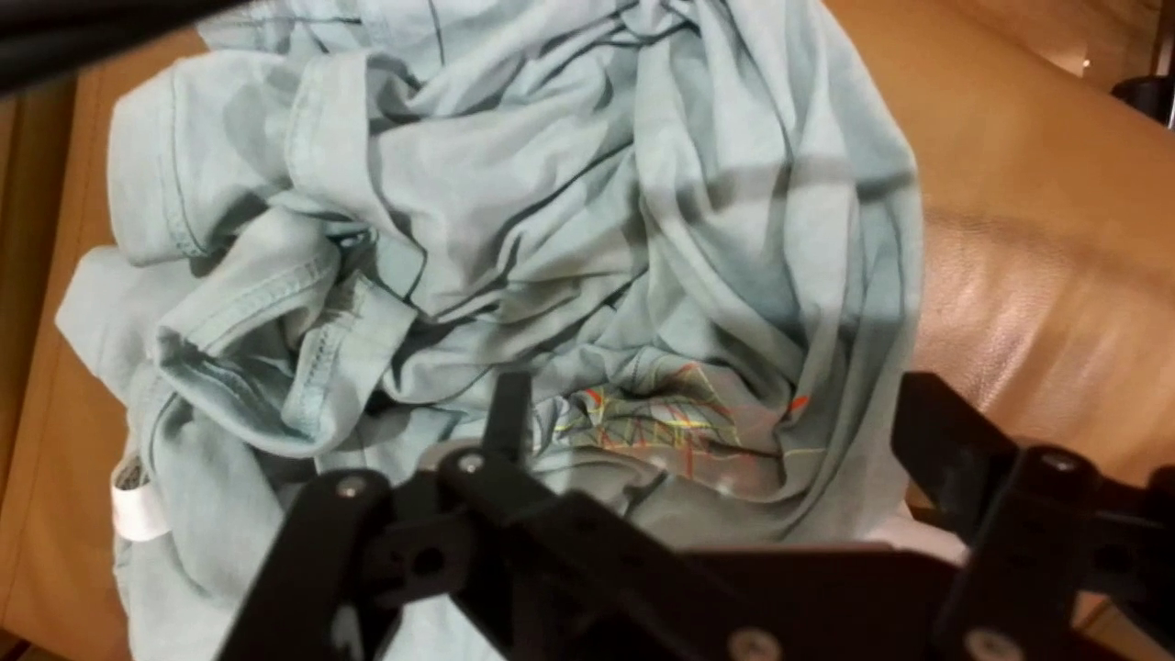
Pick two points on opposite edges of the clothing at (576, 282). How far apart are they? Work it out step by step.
Real size ≈ 30.9 cm
Opposite edges: (76, 354), (922, 233)
Apparent size = sqrt((922 - 76)^2 + (354 - 233)^2) = 855 px
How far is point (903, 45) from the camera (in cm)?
26.9
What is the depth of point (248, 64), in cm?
20.6
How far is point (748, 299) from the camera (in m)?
0.221
